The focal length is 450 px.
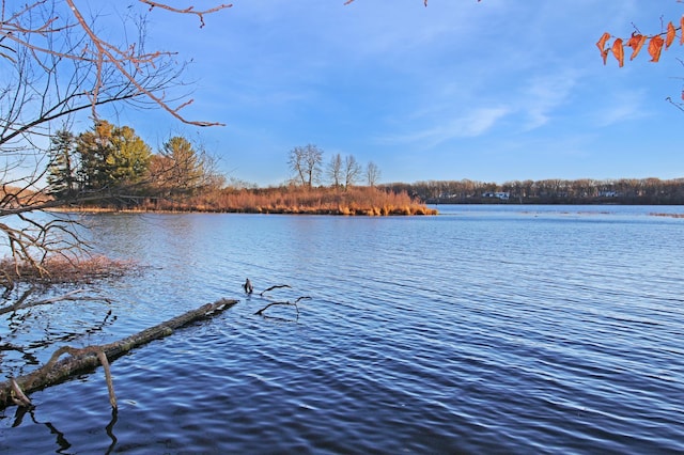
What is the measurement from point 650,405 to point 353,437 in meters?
4.16

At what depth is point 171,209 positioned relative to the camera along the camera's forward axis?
6806cm

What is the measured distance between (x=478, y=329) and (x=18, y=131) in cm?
876

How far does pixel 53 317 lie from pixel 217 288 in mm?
4624

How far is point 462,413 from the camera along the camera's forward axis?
589cm

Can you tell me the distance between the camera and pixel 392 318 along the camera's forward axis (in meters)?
10.8

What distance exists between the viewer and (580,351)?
27.4 feet

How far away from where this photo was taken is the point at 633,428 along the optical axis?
5555 millimetres

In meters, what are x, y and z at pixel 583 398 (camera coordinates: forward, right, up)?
(6.36, 3.39, -2.41)

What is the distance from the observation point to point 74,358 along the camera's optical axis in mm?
7266

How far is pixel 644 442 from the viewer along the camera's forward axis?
206 inches

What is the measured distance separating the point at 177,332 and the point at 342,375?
4.20m

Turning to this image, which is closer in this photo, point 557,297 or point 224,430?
point 224,430

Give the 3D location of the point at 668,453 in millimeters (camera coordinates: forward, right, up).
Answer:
(4965, 3584, -2481)

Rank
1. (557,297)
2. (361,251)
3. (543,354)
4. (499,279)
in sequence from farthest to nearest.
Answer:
(361,251) → (499,279) → (557,297) → (543,354)

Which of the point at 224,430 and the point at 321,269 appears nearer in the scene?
the point at 224,430

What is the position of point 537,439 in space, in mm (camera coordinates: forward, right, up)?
(5289, 2281, -2481)

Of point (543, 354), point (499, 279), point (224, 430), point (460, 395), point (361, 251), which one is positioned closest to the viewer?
point (224, 430)

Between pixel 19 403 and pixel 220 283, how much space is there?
927cm

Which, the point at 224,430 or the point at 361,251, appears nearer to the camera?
the point at 224,430

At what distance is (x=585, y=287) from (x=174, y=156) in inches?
519

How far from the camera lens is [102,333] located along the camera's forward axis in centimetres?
928

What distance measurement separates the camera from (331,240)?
2997cm
